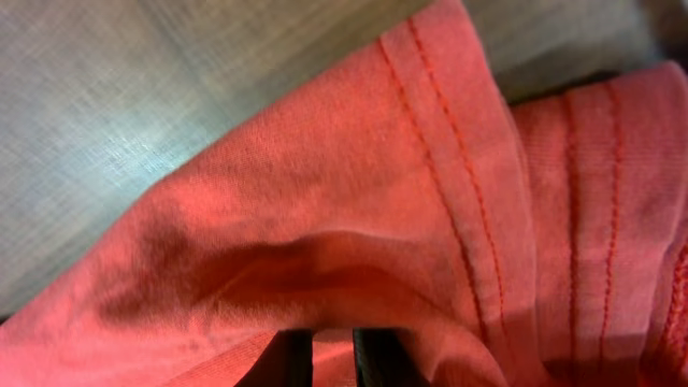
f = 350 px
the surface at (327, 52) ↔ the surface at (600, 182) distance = 6.5 centimeters
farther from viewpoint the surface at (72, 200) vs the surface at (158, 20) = the surface at (72, 200)
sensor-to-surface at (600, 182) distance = 7.5 centimeters
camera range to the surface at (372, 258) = 9.1 centimeters
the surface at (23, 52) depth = 8.6 centimeters
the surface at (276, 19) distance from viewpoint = 7.3 centimeters
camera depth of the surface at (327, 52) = 7.4 centimeters
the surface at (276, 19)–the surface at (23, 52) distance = 6.6 centimeters
